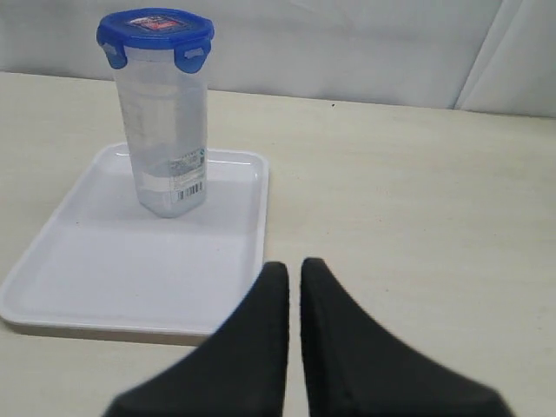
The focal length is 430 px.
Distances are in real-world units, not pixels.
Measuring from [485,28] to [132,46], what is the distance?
54.9cm

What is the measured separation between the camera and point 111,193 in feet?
1.494

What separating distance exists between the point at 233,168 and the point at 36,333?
0.269 m

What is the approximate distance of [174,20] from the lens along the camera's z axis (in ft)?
1.155

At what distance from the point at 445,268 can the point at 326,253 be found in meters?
0.113

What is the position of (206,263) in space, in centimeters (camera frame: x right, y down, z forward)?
(-6.4, 6.5, 38.5)

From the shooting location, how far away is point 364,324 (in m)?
0.080

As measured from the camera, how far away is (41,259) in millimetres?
370

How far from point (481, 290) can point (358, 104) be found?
1.329ft

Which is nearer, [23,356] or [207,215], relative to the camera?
[23,356]

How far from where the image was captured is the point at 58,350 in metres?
0.304

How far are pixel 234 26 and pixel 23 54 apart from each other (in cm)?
34.9

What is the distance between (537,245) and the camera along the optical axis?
449 mm

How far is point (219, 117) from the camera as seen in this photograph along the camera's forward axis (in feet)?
2.063

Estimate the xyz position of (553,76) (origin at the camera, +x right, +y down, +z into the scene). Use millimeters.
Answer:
(438, -181, 684)

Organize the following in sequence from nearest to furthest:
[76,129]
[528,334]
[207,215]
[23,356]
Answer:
[23,356] → [528,334] → [207,215] → [76,129]

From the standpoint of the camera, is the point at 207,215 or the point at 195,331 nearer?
the point at 195,331

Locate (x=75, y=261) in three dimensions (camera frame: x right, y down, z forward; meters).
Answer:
(-0.175, 0.060, 0.373)

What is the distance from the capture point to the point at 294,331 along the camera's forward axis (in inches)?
13.43

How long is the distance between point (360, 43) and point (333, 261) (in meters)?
0.404

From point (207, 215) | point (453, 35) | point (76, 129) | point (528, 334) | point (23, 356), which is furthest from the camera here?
point (453, 35)

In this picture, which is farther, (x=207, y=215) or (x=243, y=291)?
(x=207, y=215)

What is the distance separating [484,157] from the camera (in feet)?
1.964
